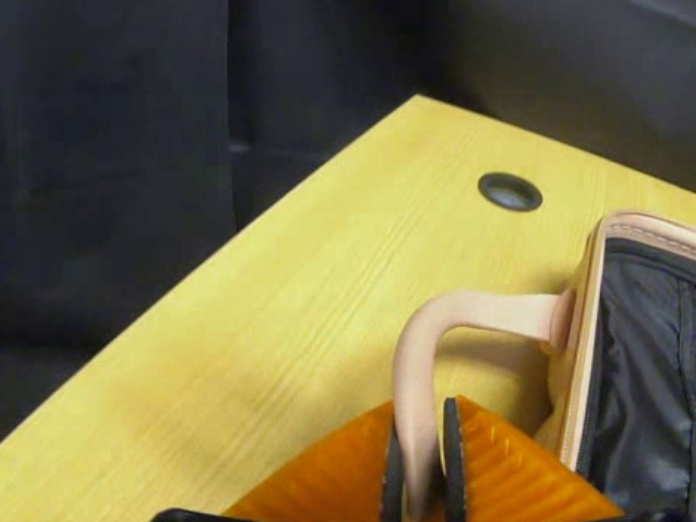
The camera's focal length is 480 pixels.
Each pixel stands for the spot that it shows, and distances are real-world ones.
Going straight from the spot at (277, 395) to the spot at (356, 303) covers 6.5 centimetres.
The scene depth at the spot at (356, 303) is 21.8 centimetres.
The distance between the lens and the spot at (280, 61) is 46.1 centimetres.
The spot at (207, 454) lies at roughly 15.3 centimetres from the camera.
